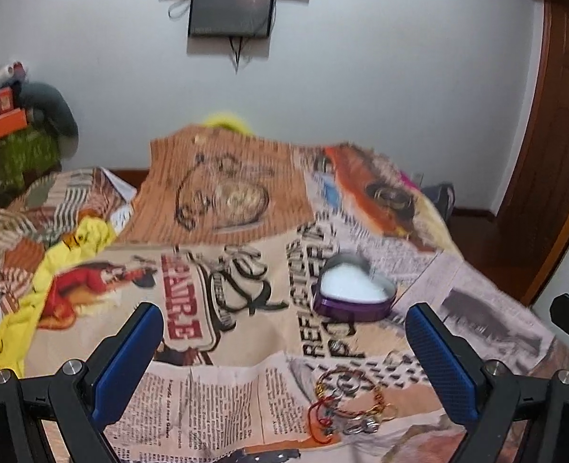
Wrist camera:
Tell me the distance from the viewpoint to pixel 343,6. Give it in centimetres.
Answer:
around 110.8 cm
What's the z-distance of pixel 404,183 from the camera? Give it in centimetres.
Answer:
around 81.2 cm
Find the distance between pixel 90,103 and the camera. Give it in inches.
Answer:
around 47.6 in
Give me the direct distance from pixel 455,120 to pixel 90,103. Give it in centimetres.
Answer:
around 213.9 cm
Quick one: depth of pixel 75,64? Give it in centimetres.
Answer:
around 106.7 cm
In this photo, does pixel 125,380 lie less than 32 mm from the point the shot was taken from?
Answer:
no
